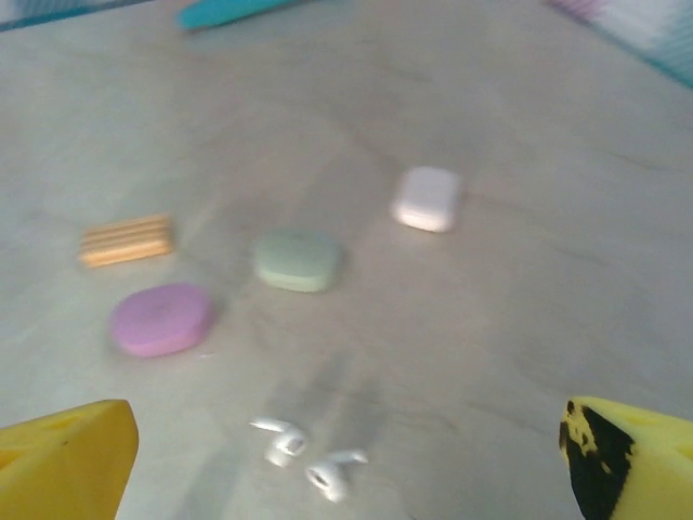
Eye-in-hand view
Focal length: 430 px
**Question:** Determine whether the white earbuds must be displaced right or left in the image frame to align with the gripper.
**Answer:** Right.

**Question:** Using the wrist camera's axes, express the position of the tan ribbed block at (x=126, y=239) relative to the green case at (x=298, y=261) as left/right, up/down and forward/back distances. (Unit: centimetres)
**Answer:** Left by 12.9 centimetres, up by 1.6 centimetres, forward by 2.5 centimetres.

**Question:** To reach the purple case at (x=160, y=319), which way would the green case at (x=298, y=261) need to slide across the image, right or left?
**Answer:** Left.

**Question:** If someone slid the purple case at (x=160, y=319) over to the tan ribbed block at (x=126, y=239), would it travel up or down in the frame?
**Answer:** Up.

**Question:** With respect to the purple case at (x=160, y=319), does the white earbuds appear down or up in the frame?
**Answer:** Down.

